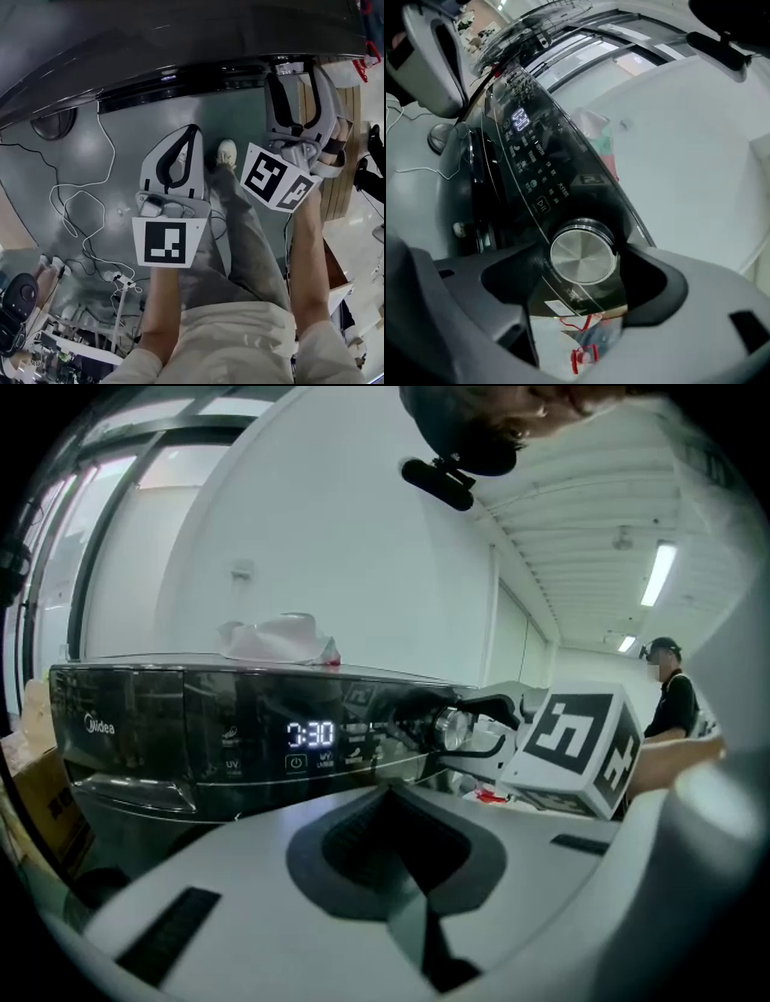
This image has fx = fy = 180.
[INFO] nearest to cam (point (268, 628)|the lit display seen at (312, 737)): lit display seen at (312, 737)
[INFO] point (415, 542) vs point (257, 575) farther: point (415, 542)
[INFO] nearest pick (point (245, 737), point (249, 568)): point (245, 737)
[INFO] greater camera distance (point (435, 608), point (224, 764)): point (435, 608)
